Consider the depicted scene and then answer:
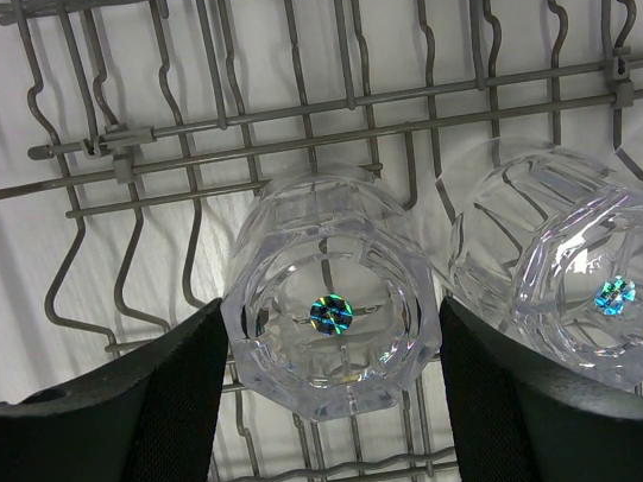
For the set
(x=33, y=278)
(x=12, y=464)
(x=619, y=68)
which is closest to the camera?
(x=12, y=464)

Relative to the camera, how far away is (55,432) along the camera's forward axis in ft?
0.19

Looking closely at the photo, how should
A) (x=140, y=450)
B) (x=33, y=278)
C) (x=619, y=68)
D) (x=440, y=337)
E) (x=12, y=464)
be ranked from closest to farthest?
(x=12, y=464), (x=140, y=450), (x=440, y=337), (x=619, y=68), (x=33, y=278)

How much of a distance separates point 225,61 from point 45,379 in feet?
0.62

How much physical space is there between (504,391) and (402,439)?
0.624ft

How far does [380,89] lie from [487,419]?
6.33 inches

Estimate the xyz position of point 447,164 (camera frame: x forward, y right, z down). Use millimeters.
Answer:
(220, 60, -36)

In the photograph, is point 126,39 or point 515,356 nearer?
point 515,356

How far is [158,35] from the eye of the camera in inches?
8.20

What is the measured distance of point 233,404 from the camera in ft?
0.82

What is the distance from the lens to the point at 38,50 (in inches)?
8.34

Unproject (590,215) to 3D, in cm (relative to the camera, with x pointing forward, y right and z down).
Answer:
(13.1, 7.7, -0.7)

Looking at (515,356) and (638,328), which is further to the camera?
(638,328)

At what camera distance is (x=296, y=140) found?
21.8 centimetres

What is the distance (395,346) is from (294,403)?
0.04 m

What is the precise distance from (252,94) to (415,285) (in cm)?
12.6

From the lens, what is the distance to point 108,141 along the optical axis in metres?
0.21

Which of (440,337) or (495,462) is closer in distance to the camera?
(495,462)

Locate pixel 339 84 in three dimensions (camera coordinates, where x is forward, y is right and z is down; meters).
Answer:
(0.213, 0.008, -0.071)

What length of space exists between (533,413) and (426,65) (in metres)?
0.18

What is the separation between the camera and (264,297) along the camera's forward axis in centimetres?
13.8

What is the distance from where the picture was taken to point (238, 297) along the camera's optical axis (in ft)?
0.45

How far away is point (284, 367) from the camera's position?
0.467 feet
